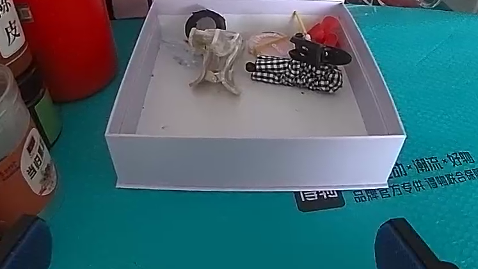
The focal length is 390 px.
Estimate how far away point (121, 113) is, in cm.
30.3
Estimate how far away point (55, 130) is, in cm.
34.1
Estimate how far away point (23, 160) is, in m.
0.242
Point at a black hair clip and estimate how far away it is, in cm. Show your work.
Pixel: (305, 50)
Opposite edges: (293, 44), (345, 65)
Size in pixels = √((345 - 293)² + (65 - 44)²) = 56 px
Physical size ≈ 5.5 cm
Distance from the camera = focal length · physical size / size in pixels = 390 · 5.5 / 56 = 38.3 cm
